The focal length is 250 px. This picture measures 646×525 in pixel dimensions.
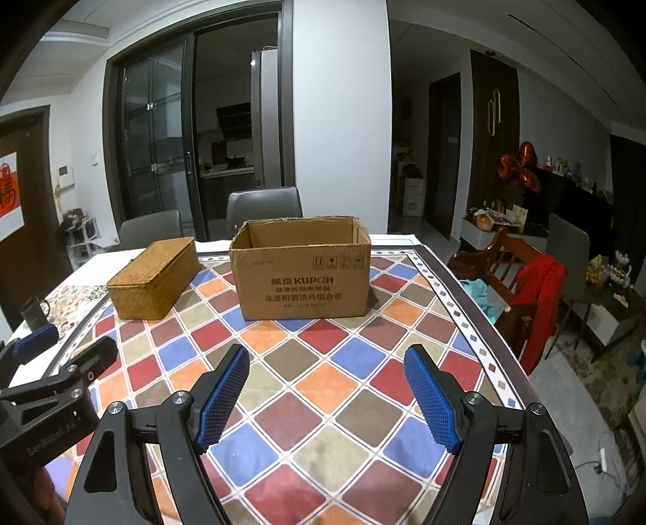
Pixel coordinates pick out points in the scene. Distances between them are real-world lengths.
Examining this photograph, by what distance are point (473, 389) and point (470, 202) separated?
8.266ft

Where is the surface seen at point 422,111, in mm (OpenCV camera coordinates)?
(1407, -2457, 2874)

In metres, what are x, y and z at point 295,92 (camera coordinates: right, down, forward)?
(-0.184, -1.093, 1.166)

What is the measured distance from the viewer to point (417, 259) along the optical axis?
26.92 inches

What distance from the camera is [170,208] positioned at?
1607 mm

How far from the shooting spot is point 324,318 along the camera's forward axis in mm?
464

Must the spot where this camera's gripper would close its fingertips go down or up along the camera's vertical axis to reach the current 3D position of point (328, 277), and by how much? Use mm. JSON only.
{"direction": "up", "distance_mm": 38}

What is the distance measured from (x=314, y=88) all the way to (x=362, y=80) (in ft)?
0.955

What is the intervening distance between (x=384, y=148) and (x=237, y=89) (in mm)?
2829

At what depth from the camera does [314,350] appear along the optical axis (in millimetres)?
393

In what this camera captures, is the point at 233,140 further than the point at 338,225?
Yes

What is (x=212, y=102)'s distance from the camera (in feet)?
8.886

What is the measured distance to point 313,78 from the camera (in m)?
1.119

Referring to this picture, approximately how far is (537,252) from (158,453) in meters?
1.016

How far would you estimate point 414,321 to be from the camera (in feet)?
1.471

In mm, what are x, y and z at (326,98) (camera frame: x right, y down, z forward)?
(-6, -1060, 1193)

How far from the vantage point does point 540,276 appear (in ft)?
1.754

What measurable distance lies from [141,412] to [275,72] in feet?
5.957

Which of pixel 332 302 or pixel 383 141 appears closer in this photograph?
pixel 332 302

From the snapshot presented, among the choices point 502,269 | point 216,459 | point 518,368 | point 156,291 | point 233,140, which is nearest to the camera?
point 216,459

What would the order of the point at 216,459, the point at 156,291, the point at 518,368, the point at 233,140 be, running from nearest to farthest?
the point at 216,459, the point at 518,368, the point at 156,291, the point at 233,140

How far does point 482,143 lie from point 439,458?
2.719m

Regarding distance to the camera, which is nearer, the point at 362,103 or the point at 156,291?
the point at 156,291

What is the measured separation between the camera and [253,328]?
43.7 cm

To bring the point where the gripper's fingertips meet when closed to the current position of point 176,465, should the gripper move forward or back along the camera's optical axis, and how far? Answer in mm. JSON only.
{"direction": "back", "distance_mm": 86}

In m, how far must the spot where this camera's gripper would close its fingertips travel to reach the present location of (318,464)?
0.203

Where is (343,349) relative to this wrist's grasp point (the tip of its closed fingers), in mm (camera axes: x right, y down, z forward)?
(26, 80, 267)
